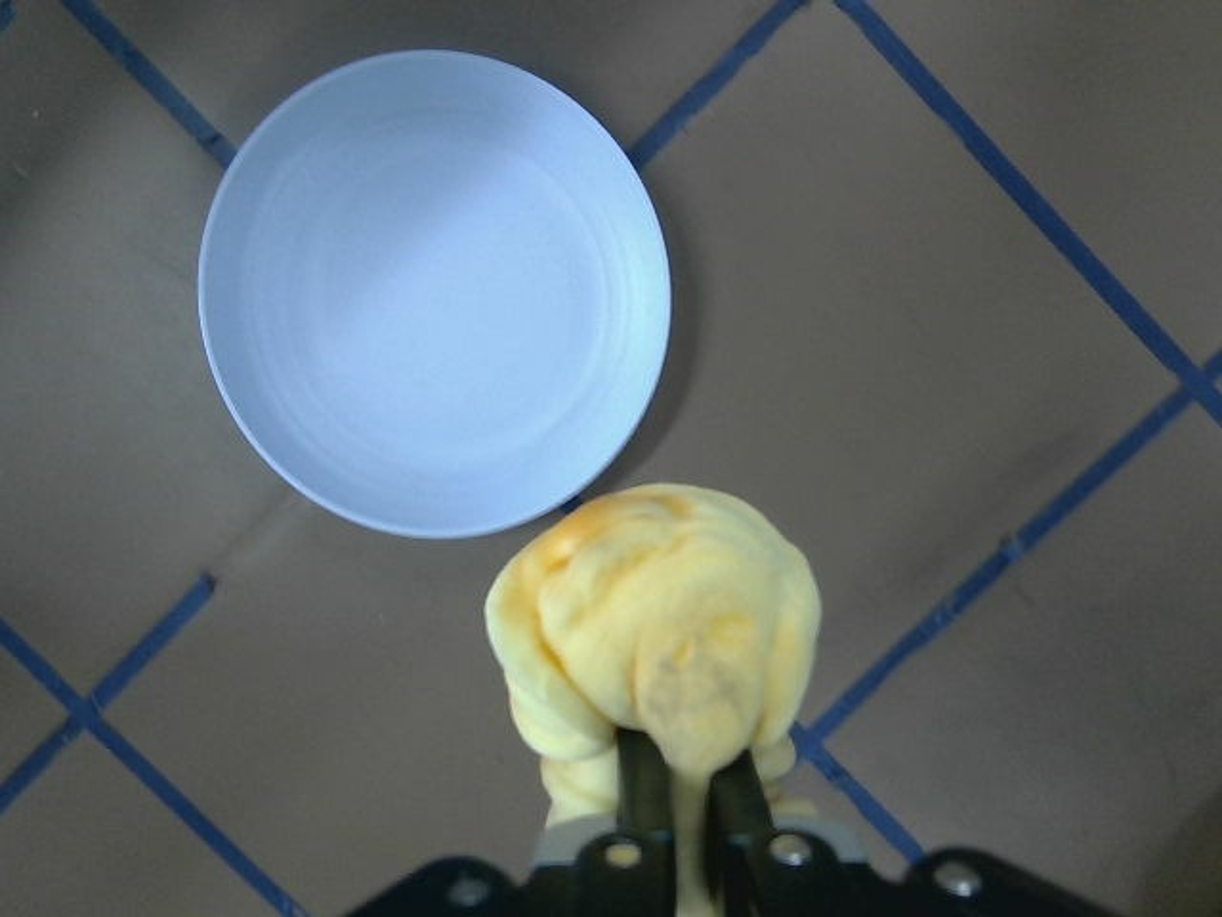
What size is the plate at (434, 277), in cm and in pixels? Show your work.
Real span ~ 20.2 cm
Edge pixels: (434, 52), (434, 535)
Apparent span = 535 - 52 = 483 px
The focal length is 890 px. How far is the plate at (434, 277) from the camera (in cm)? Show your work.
Distance from the camera = focal length * real span / apparent span = 890 * 20.2 / 483 = 37.2 cm
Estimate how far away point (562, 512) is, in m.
0.409
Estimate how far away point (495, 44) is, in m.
0.387
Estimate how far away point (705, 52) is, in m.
0.385
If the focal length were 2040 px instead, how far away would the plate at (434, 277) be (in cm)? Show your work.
Distance from the camera = focal length * real span / apparent span = 2040 * 20.2 / 483 = 85.3 cm
